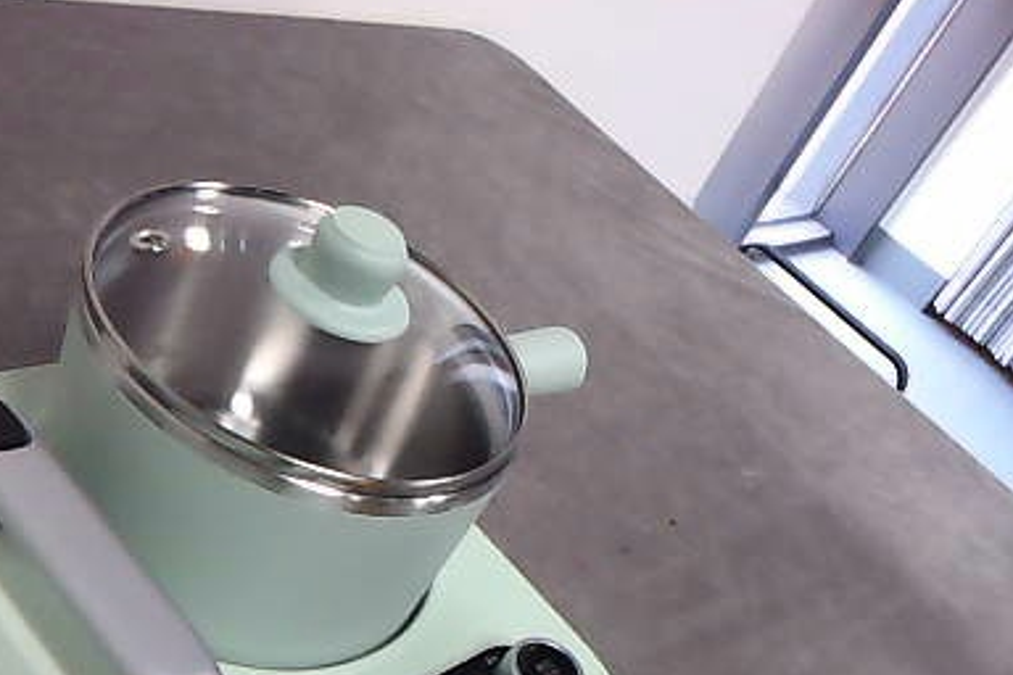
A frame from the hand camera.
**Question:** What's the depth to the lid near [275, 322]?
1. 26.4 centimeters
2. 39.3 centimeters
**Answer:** 2

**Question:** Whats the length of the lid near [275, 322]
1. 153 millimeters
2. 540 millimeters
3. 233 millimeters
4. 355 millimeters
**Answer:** 1

